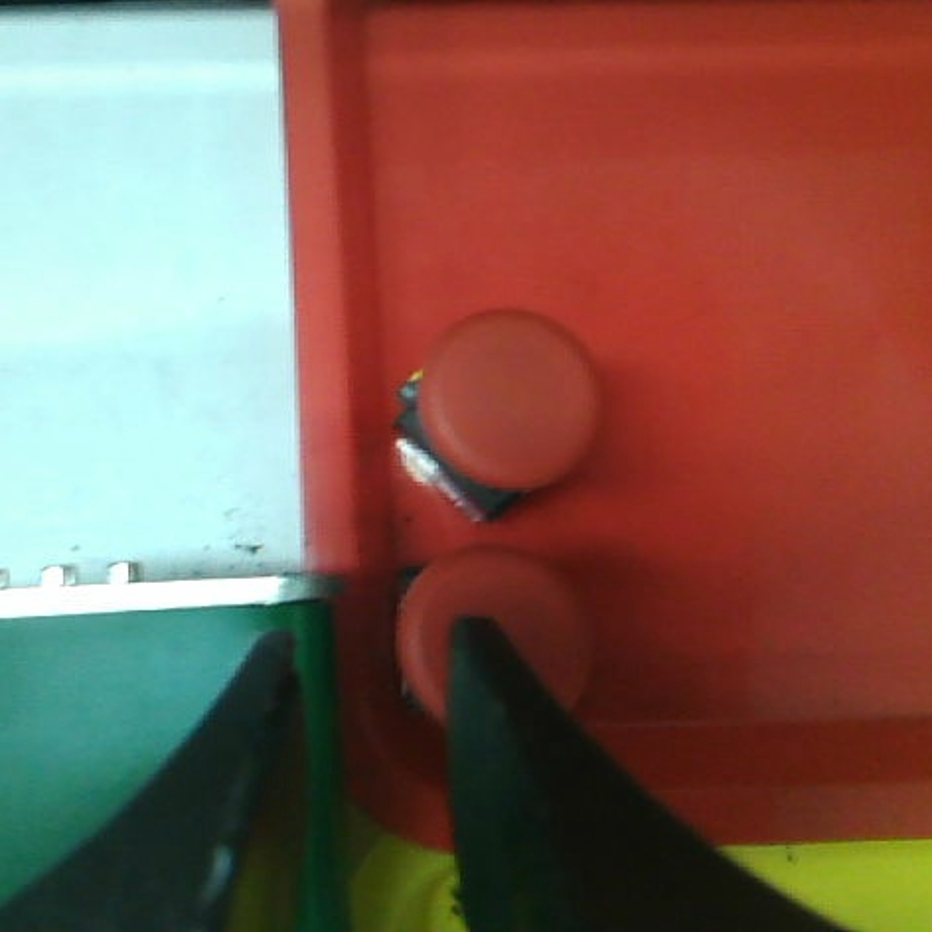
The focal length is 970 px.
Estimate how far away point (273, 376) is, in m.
0.277
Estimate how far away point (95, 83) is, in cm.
29.0
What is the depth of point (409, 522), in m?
0.268
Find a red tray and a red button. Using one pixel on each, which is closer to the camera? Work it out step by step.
Red tray: pixel (745, 190), depth ~ 28.6 cm
Red button: pixel (508, 389), depth ~ 19.6 cm
Depths: 19.6 < 28.6
Closer to the camera: red button
